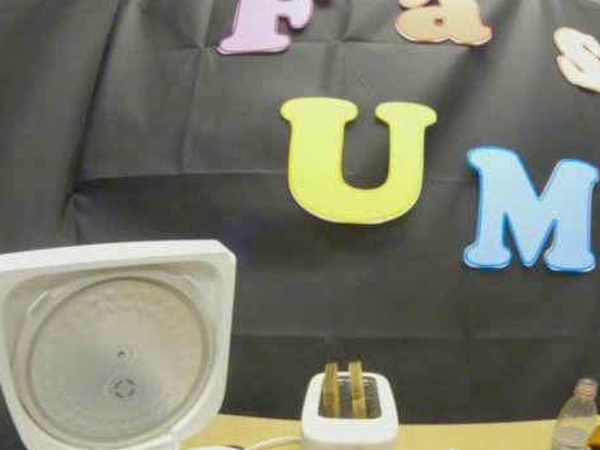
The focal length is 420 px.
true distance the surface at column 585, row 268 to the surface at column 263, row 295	0.783 metres.
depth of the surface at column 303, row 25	0.959 metres.
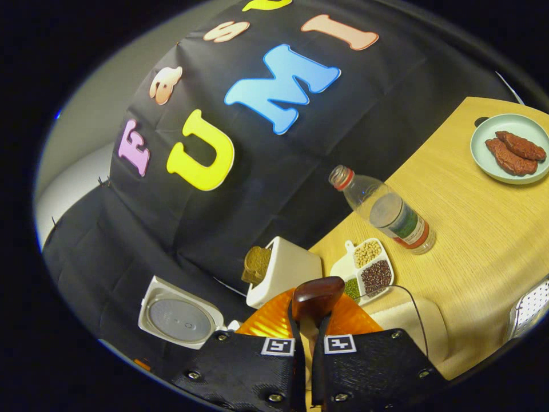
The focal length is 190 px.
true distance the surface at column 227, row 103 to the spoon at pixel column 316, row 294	0.741 metres.
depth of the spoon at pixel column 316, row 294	0.083 metres.
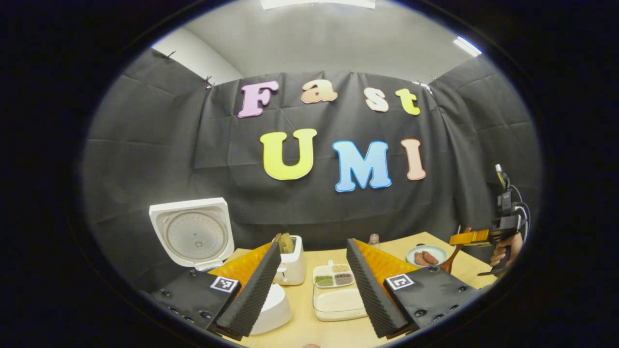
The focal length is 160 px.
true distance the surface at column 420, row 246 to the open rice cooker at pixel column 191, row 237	0.991 metres.
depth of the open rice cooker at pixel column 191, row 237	0.324 metres.
